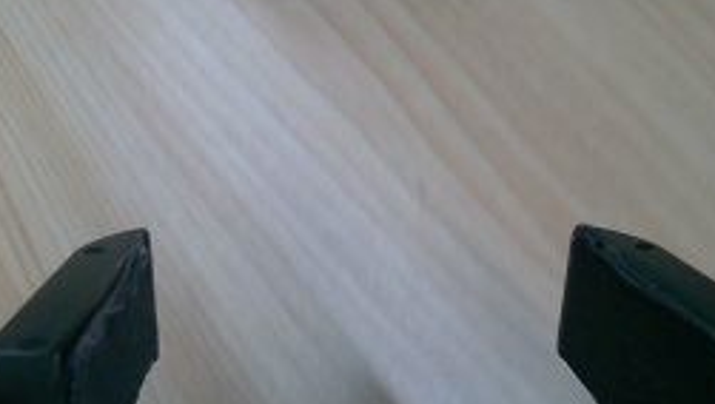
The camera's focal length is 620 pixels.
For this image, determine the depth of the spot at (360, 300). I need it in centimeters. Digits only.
14.3
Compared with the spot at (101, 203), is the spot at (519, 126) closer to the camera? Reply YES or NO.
NO
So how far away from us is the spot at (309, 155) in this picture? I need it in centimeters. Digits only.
15.7
